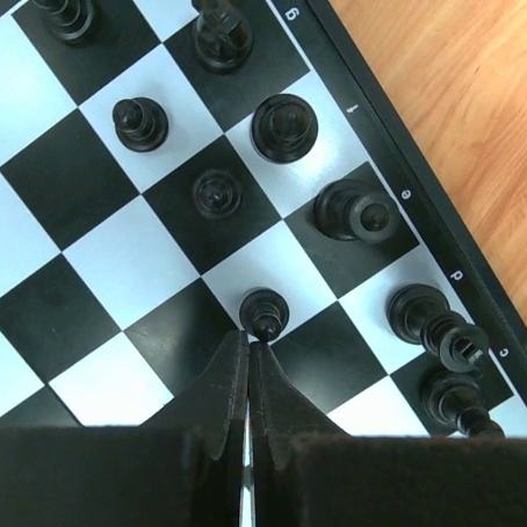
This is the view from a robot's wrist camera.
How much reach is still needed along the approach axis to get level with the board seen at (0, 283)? Roughly 0.019 m.
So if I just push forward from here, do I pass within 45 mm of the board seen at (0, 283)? no
